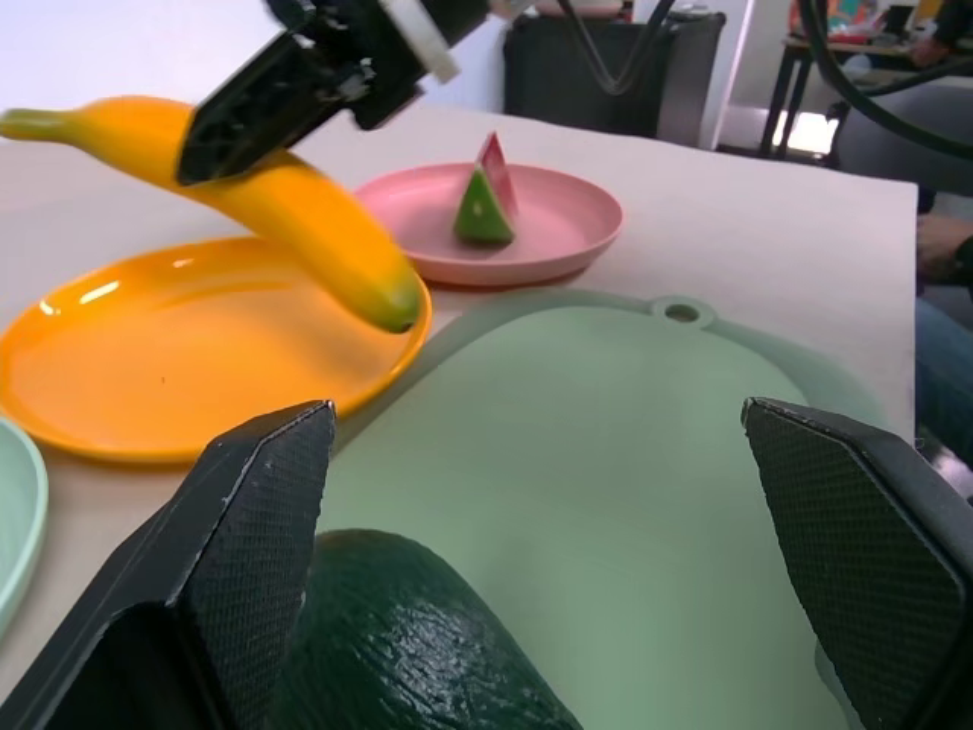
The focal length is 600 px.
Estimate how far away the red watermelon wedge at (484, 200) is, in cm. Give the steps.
True size ≈ 7.4 cm
Endpoints: (482, 245), (488, 135)
Size in the image = √((488 − 482)² + (245 − 135)²) = 110 px
Distance = focal length × true size ÷ size in the image = 600 × 7.4 ÷ 110 = 40.4 cm
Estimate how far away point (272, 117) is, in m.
0.22
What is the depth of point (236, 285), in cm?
35.2
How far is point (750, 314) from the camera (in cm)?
34.5
